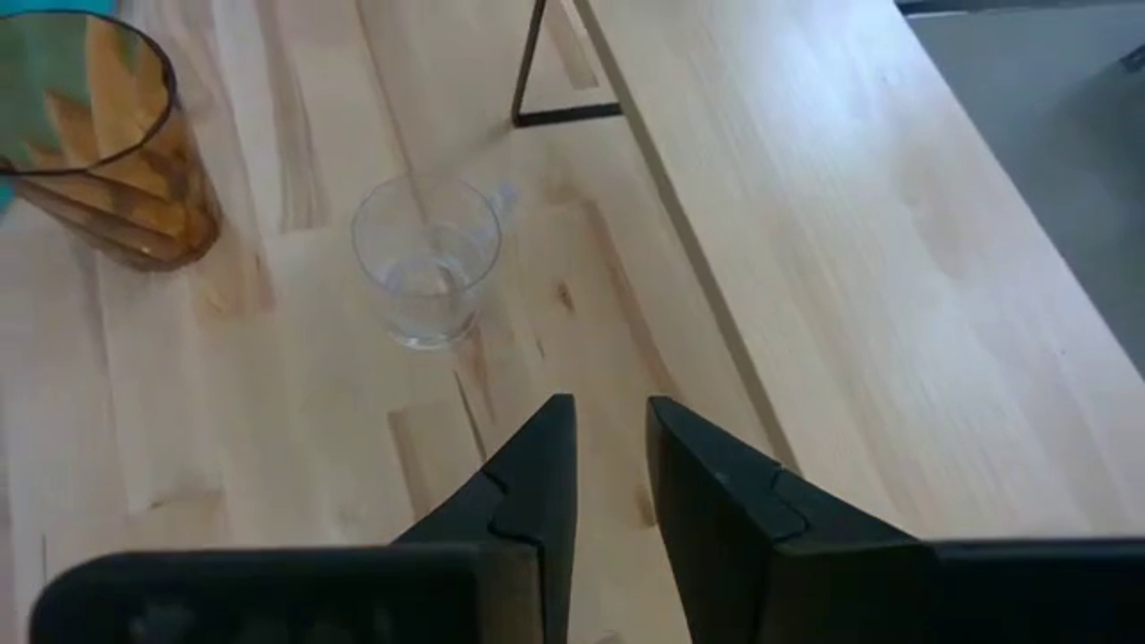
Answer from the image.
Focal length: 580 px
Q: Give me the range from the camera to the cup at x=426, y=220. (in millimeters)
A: 386 millimeters.
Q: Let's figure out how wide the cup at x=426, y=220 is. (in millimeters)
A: 89 millimeters.
